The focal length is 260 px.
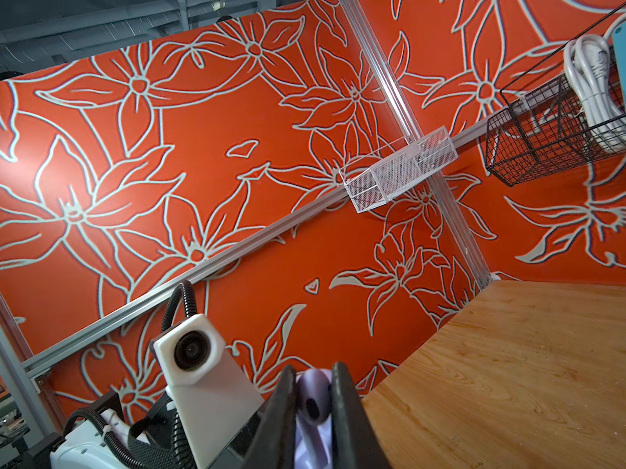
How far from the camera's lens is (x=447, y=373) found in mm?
552

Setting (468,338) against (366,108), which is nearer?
(468,338)

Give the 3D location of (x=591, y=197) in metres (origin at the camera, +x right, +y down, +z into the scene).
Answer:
(0.555, -0.070, 0.517)

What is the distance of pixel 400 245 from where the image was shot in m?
0.766

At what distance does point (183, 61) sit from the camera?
635 mm

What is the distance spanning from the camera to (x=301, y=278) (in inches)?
26.27

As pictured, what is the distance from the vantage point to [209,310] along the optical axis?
1.959 ft

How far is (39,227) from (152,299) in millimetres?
254

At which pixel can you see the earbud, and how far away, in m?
(312, 401), 0.091 m

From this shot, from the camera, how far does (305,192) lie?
0.693m

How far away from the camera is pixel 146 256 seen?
57.4 cm

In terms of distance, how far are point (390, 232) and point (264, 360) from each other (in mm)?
459

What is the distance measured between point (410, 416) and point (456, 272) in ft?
1.496

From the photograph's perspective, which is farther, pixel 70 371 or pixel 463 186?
pixel 463 186

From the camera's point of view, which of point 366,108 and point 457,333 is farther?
point 366,108

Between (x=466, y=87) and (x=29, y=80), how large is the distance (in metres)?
0.962

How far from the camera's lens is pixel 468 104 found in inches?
24.81

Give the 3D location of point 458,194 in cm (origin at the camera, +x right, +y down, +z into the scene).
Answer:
(43.6, -11.5, 77.9)
